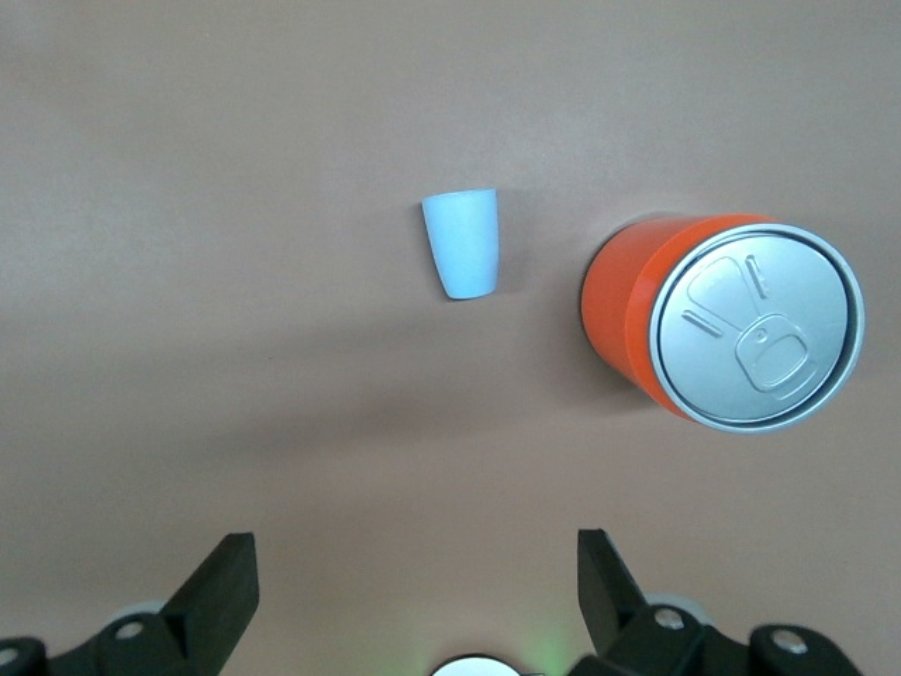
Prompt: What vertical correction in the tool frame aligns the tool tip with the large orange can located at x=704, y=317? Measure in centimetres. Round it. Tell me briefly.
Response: 5cm up in the tool frame.

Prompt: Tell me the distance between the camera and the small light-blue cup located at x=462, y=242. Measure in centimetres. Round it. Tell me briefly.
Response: It's roughly 55cm from the lens.

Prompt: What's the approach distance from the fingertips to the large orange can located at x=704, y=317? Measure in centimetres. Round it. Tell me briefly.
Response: 26cm in the pointing direction.

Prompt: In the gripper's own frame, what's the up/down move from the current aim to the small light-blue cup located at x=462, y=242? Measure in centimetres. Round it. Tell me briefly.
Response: That's 11cm up, gripper frame.

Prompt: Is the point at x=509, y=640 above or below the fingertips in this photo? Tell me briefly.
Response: In the photo, the point at x=509, y=640 is below the fingertips.

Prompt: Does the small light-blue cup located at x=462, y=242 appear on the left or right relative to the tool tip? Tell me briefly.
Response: From what I can see, right.

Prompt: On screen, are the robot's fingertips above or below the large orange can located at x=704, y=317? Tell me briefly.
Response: The robot's fingertips appear below the large orange can located at x=704, y=317 in the 2D image.

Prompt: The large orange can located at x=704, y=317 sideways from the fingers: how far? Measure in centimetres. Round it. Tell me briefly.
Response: Just about 20cm right.

